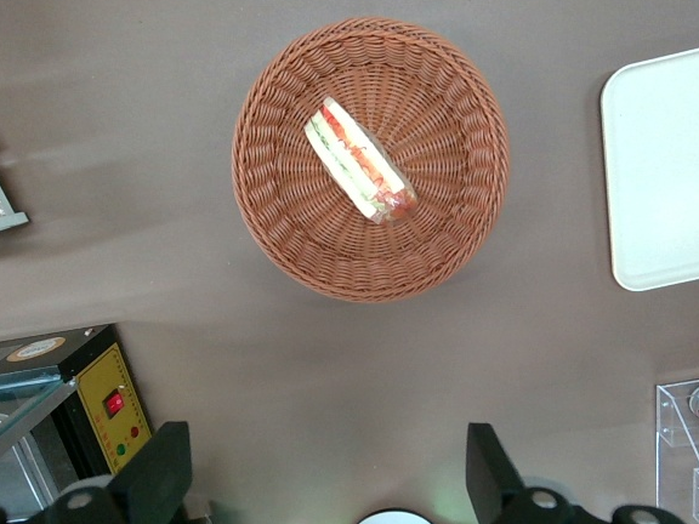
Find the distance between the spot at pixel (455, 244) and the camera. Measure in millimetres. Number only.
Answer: 531
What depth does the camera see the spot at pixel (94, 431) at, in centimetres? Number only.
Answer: 54
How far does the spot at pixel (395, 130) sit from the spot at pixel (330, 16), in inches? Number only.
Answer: 5
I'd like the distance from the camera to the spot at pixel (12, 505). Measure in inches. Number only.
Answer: 23
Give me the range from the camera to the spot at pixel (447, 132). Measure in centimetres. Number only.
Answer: 52
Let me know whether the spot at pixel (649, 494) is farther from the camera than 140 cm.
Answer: no
